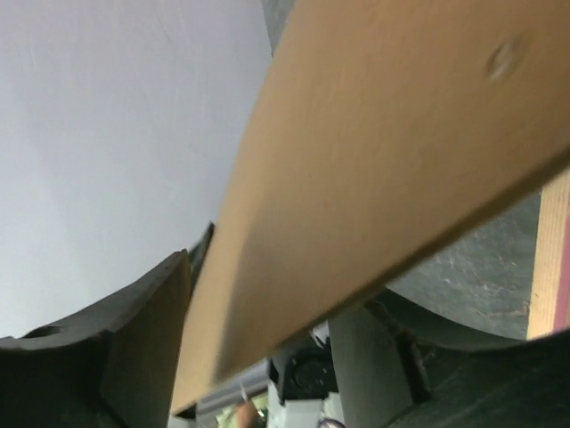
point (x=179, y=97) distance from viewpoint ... 64.6 centimetres
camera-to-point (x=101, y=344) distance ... 6.4 centimetres
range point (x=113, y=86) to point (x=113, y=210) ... 21.0 centimetres
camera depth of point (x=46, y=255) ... 63.7 centimetres
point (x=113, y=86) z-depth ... 60.7 centimetres
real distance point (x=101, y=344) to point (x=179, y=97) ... 64.0 centimetres
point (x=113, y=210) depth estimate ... 65.6 centimetres
